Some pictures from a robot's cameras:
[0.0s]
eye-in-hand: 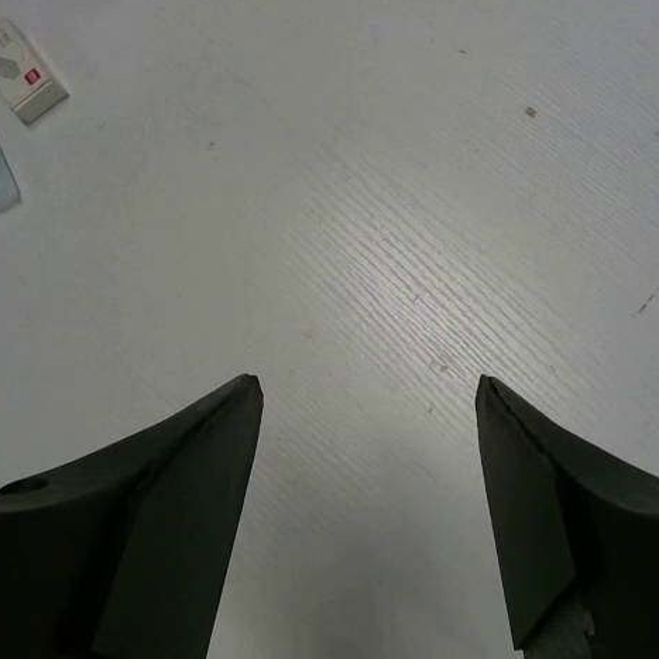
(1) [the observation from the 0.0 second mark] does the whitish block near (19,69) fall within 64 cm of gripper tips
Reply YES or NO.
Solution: YES
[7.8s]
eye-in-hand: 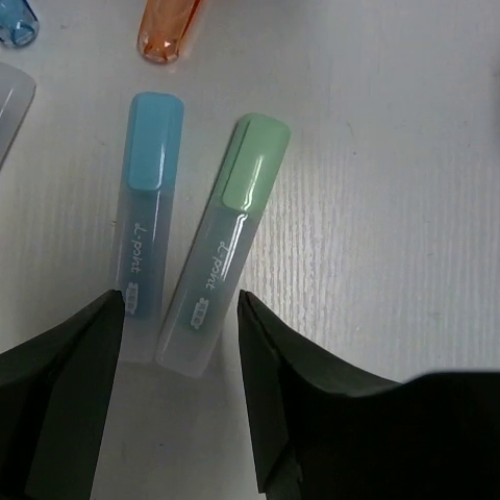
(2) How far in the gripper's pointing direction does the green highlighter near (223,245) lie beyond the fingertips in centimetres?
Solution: About 3.5 cm.
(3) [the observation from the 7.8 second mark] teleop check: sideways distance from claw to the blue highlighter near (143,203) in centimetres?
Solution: 1.7 cm to the left, roughly.
